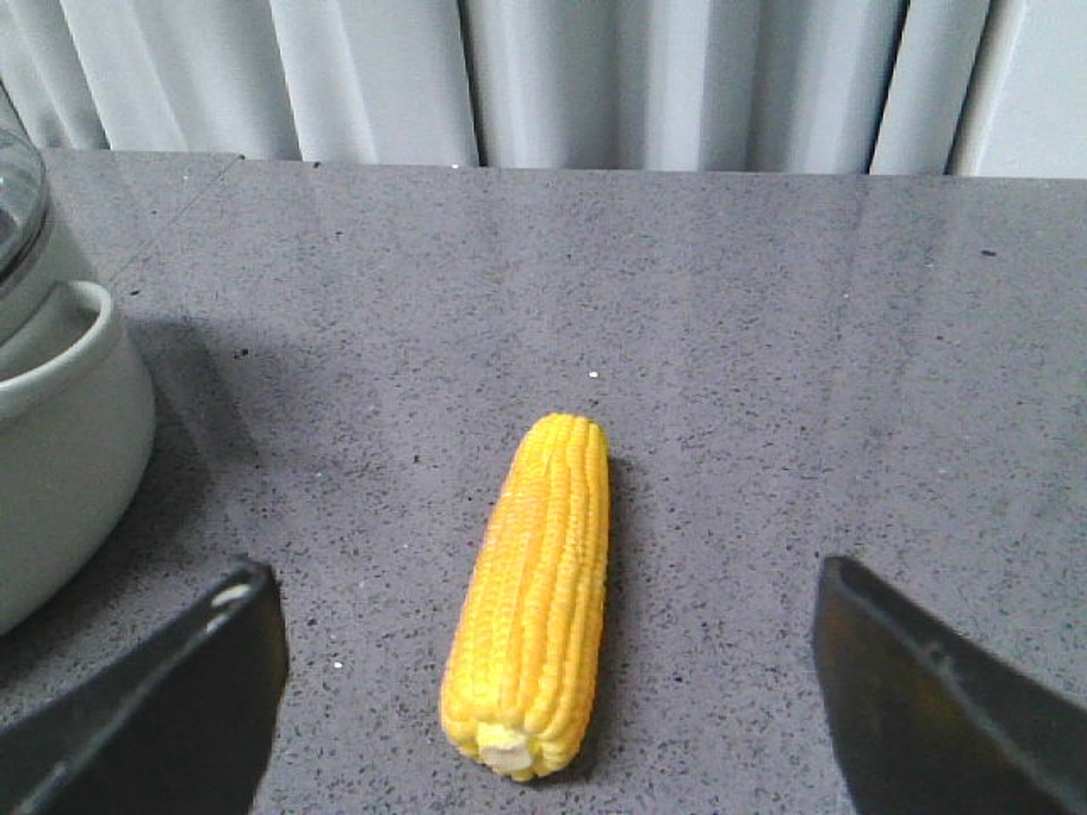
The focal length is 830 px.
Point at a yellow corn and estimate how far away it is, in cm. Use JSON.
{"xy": [518, 686], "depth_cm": 26.4}
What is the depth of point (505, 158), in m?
0.670
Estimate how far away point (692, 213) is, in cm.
58.3
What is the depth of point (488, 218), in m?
0.596
